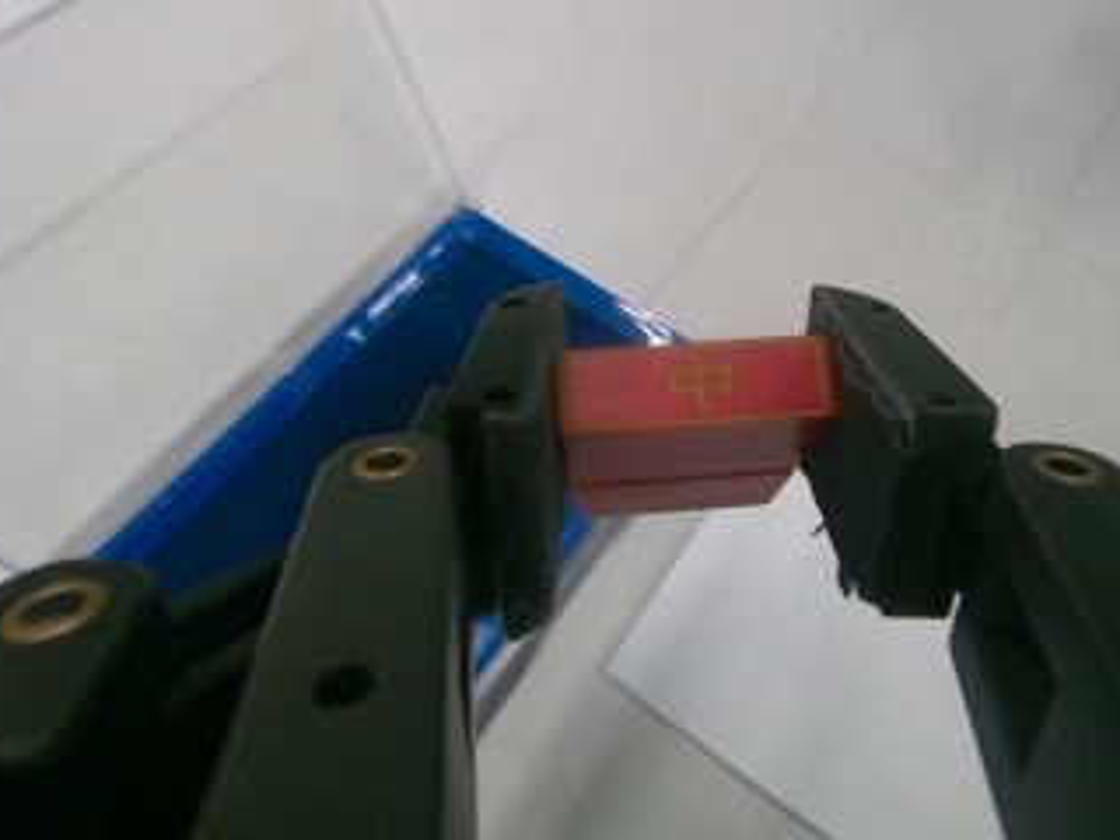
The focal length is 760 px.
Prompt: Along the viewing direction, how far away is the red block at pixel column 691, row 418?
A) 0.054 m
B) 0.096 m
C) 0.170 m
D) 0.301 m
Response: B

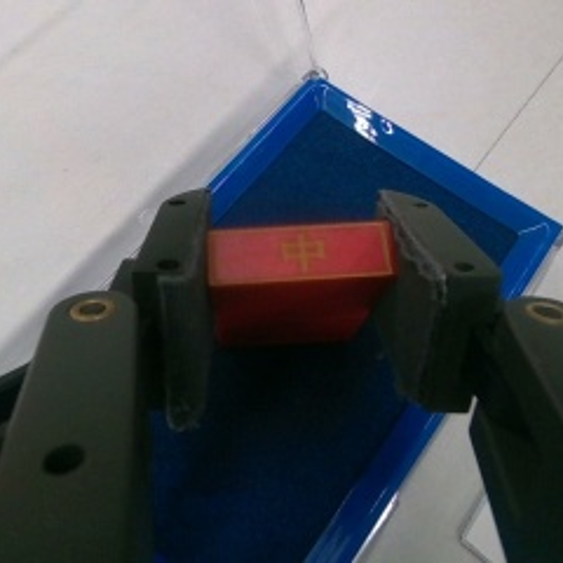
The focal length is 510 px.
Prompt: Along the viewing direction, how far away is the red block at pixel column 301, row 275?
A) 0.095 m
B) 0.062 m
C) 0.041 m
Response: A

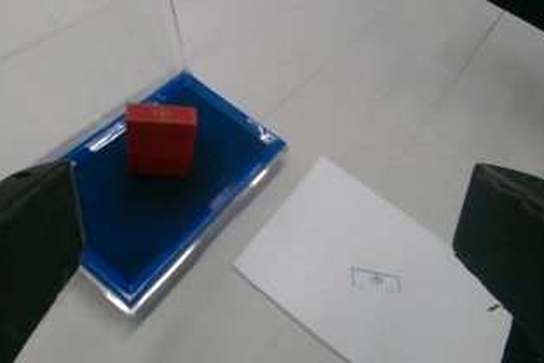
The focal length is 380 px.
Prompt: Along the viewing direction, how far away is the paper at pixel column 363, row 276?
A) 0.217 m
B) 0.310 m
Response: A

